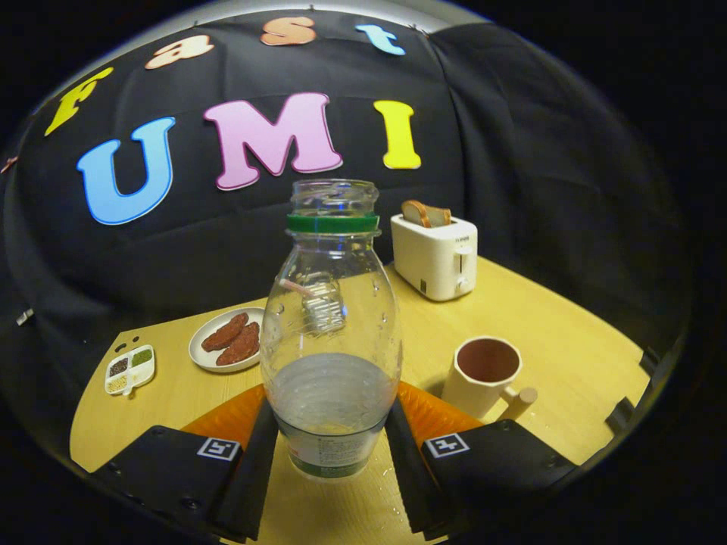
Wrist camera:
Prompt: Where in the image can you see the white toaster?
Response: 435,253

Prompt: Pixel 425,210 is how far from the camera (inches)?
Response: Close to 19.5 inches.

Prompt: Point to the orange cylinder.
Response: There isn't an orange cylinder in this view.

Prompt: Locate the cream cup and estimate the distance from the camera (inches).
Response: 486,375, 10.2 inches

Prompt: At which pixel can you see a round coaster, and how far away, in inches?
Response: There isn't a round coaster in this view.

